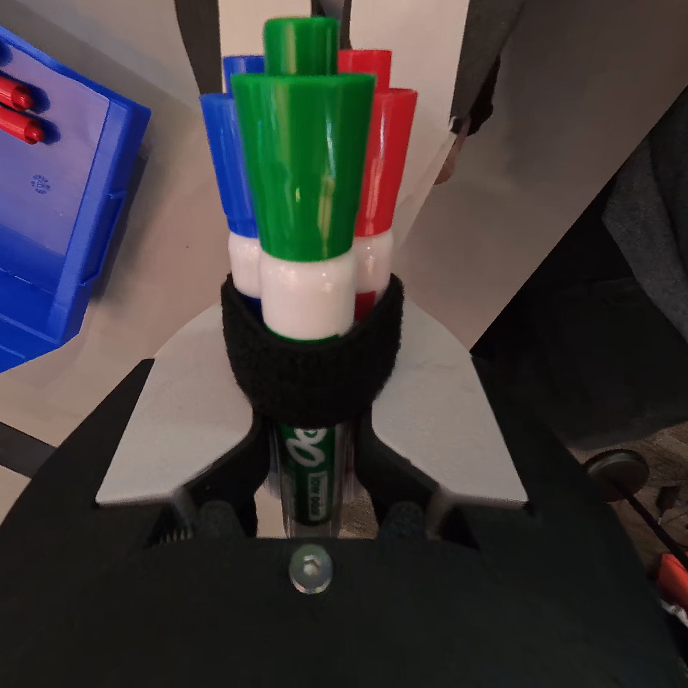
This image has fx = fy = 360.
For this image, determine the depth of the blue bin seen at 39,260.
Answer: 29.4cm
Compare the black strap seen at 312,372 with the point at 353,518: which one is closer to the camera?
Answer: The black strap seen at 312,372
How far does the point at 418,436 sit from the black strap seen at 312,372?
Answer: 2.6cm
Tell me which of the point at 418,436 and the point at 97,218 sits nearer to the lens.
Answer: The point at 418,436
Which is closer to the camera if you compare the point at 177,316 and the point at 374,465?
Answer: The point at 374,465
How far off is the point at 353,518 from the blue bin seen at 39,260?
Answer: 156.9cm
Where along the depth axis is the point at 362,369, counting from the camera?
Answer: 6.9cm
What's the z-distance of the point at 379,310 from the camera?
Answer: 6.9cm
